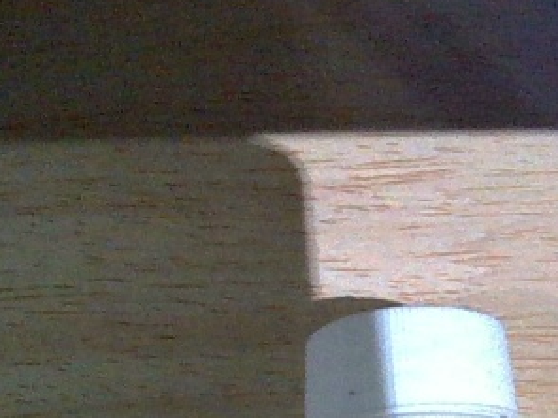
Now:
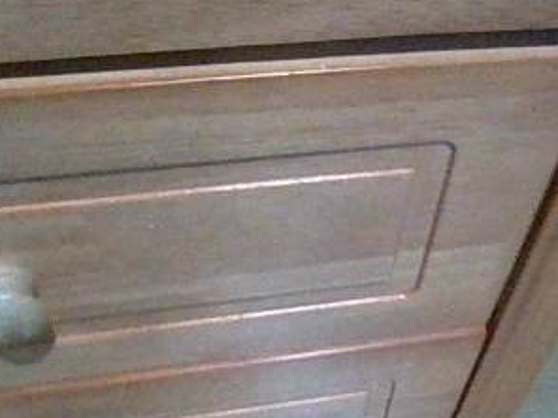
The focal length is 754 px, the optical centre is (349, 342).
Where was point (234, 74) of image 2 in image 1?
out of view
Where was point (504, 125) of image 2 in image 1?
out of view
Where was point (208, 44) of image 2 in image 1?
out of view
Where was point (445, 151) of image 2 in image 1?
out of view
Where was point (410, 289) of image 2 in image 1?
out of view
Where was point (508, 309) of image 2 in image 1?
out of view
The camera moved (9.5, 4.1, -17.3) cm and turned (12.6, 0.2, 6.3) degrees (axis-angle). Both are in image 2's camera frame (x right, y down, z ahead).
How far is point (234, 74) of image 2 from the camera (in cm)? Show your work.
In image 1: out of view, so can't triangulate
Estimated depth ≈ 19.2 cm
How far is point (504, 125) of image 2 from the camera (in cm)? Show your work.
In image 1: out of view, so can't triangulate
Estimated depth ≈ 22.6 cm
